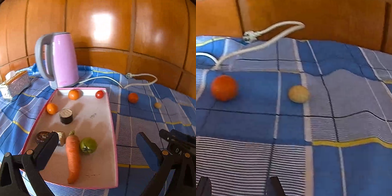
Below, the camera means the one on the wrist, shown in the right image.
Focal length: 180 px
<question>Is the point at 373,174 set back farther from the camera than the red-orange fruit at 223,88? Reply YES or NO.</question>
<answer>NO</answer>
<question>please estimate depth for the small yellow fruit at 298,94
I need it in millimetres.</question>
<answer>262 millimetres</answer>
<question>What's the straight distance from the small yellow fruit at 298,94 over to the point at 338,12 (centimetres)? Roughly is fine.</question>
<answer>30 centimetres</answer>
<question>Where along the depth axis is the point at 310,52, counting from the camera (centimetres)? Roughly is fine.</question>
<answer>40 centimetres</answer>
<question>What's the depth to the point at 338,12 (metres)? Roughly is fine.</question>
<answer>0.43 metres</answer>
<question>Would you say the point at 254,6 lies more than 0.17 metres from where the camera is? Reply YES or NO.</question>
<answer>YES</answer>
